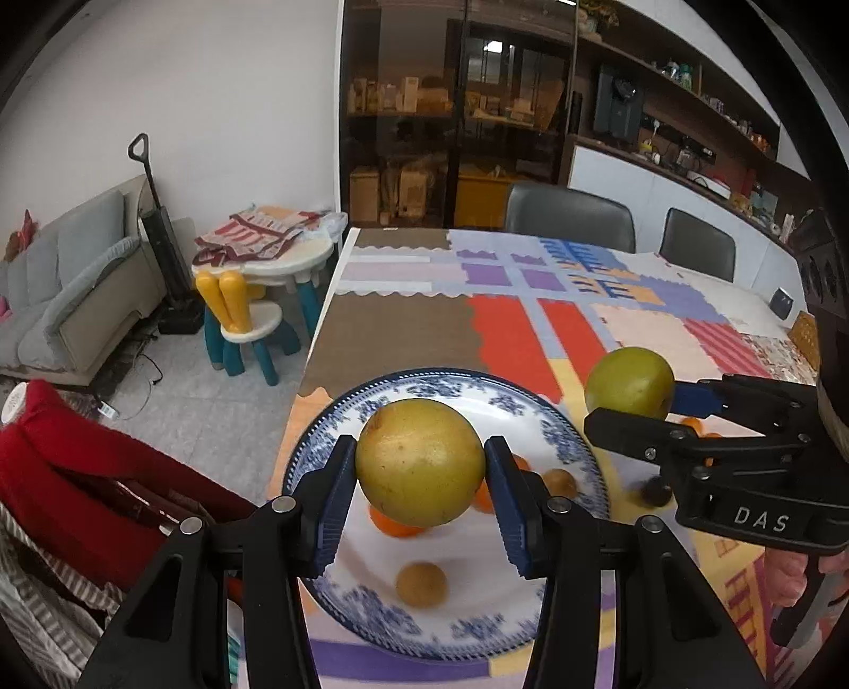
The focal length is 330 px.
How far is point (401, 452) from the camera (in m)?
0.103
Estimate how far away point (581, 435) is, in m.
0.241
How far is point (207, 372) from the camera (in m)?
1.252
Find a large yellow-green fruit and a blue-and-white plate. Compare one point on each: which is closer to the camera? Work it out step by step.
Large yellow-green fruit: at (419, 453), depth ~ 10.3 cm
Blue-and-white plate: at (487, 616), depth ~ 13.5 cm
Comparison: 10.3 < 13.5
Answer: large yellow-green fruit
